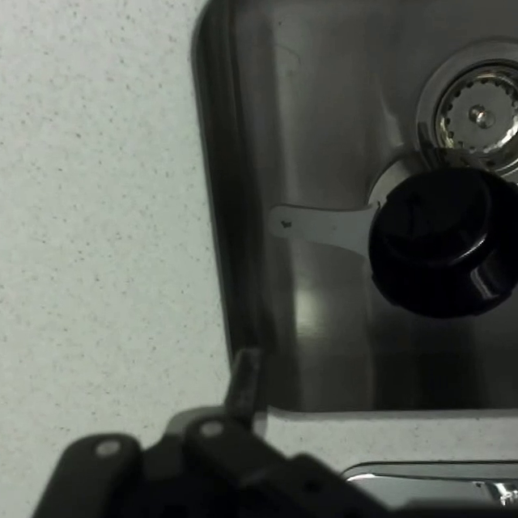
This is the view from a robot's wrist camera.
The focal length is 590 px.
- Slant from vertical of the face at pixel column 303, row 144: 82 deg
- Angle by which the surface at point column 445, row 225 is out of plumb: 74 deg
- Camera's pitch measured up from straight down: 24 deg
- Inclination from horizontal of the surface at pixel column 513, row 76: 10 deg
